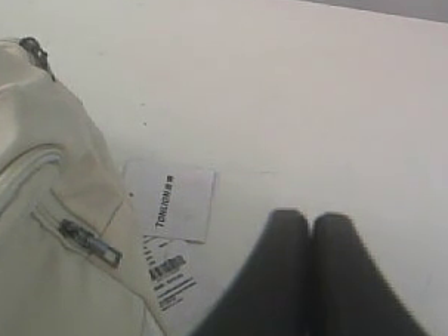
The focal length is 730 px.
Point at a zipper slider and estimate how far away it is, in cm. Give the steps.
Location: (70, 230)
Edges: (60, 222), (118, 261)
Size in pixels = √((118 − 60)² + (261 − 222)²) = 70 px
True size ≈ 4.2 cm
Distance = focal length × true size ÷ size in pixels = 730 × 4.2 ÷ 70 = 43.8 cm
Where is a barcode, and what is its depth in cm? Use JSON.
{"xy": [172, 264], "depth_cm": 51.4}
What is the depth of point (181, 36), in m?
0.706
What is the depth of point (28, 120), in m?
0.346
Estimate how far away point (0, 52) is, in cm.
38.6
